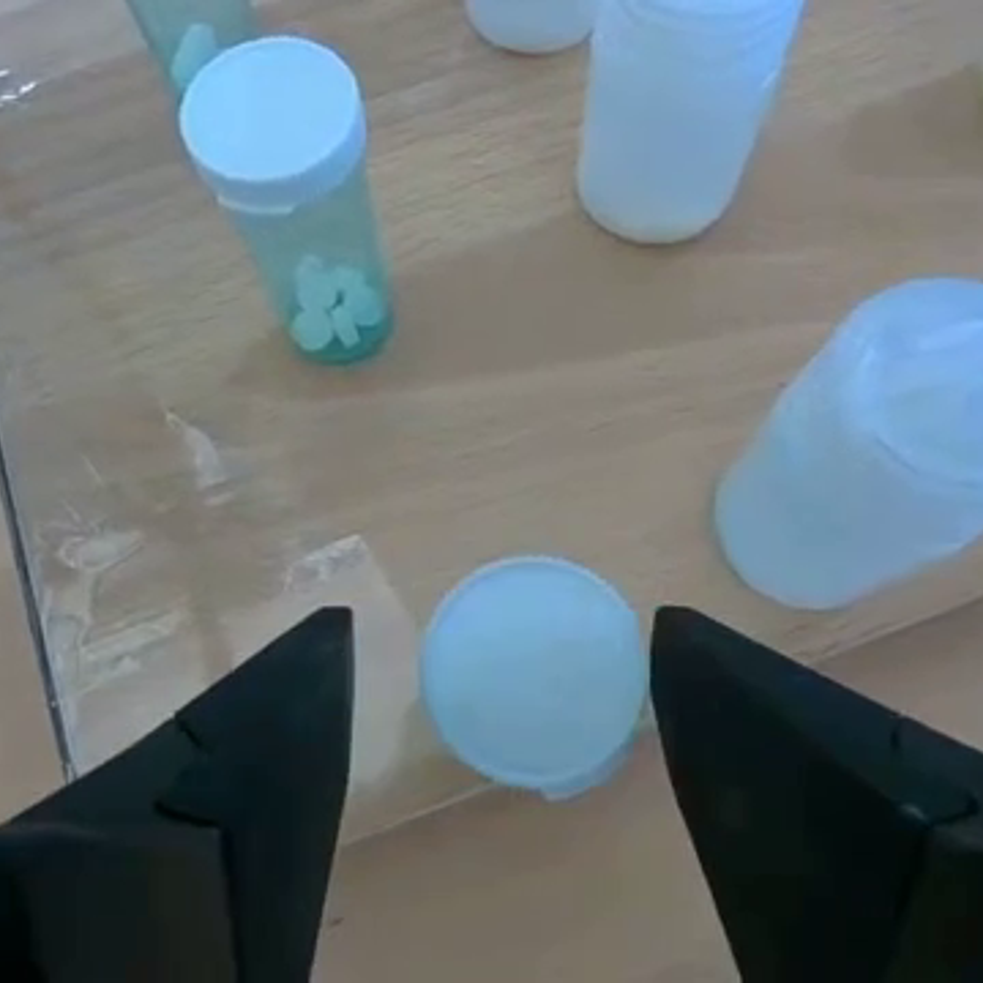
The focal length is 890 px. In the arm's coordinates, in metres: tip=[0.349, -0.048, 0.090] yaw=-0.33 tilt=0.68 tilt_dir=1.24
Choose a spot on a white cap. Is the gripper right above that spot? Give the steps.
White cap: pixel (274, 113)
Where the gripper would land: (499, 652)
Gap right in the picture ≈ -0.031 m
Gap up in the picture ≈ 0.076 m
Picture right, in the arm's axes = (cos(yaw), sin(yaw)) = (cos(-0.33), sin(-0.33)) = (0.946, -0.324)
Picture up, in the arm's axes = (-sin(yaw), cos(yaw)) = (0.324, 0.946)
Move = gap right · picture right + gap up · picture up = -0.031 · (0.946, -0.324) + 0.076 · (0.324, 0.946) = (-0.005, 0.082) m
Goal = tip + move = (0.349, -0.048) + (-0.005, 0.082) = (0.344, 0.034) m
Distance to move = √((-0.005)² + 0.082²) = 0.082 m
Lined up (within 0.02 m)? 0.082 ≥ 0.02, so no
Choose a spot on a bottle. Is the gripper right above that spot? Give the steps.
Bottle: pixel (686, 53)
Where the gripper would land: (499, 652)
Gap right in the picture ≈ 0.032 m
Gap up in the picture ≈ 0.095 m
Picture right, in the arm's axes = (cos(yaw), sin(yaw)) = (cos(-0.33), sin(-0.33)) = (0.946, -0.324)
Picture up, in the arm's axes = (-sin(yaw), cos(yaw)) = (0.324, 0.946)
Move = gap right · picture right + gap up · picture up = 0.032 · (0.946, -0.324) + 0.095 · (0.324, 0.946) = (0.061, 0.080) m
Goal = tip + move = (0.349, -0.048) + (0.061, 0.080) = (0.410, 0.032) m
Distance to move = √(0.061² + 0.080²) = 0.101 m
Lined up (within 0.02 m)? 0.101 ≥ 0.02, so no
